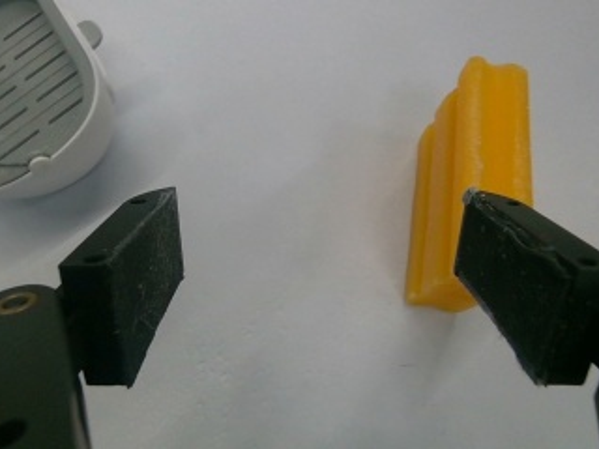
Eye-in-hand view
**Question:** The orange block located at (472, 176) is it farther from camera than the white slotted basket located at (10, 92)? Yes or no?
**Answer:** no

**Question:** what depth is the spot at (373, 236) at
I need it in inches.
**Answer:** ~8.9 in

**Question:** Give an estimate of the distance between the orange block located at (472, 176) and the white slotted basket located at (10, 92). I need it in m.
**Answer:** ~0.235 m

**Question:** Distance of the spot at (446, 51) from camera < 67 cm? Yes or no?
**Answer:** yes

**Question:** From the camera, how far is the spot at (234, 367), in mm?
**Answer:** ~194 mm

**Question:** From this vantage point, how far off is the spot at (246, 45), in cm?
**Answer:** ~27.4 cm

